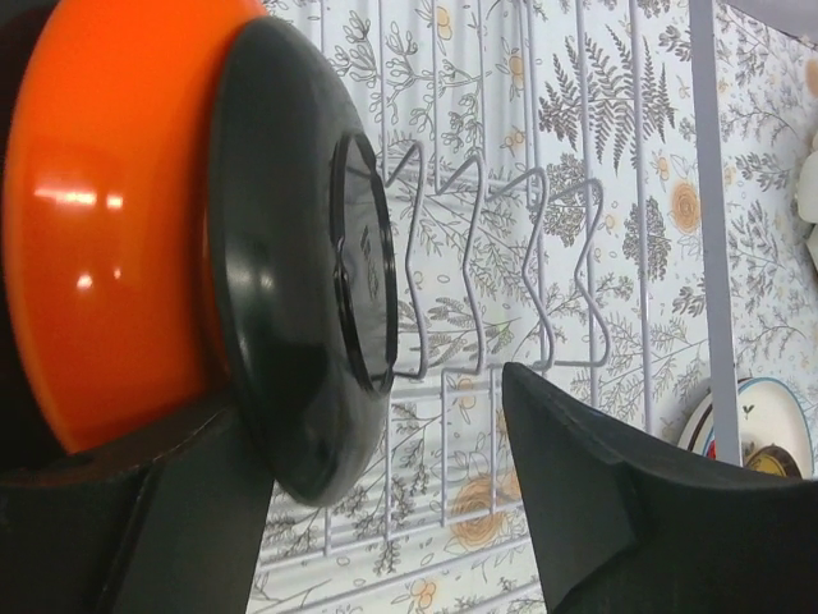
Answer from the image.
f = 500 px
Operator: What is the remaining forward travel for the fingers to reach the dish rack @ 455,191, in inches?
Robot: 5.7 inches
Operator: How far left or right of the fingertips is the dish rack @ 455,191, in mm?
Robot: right by 31 millimeters
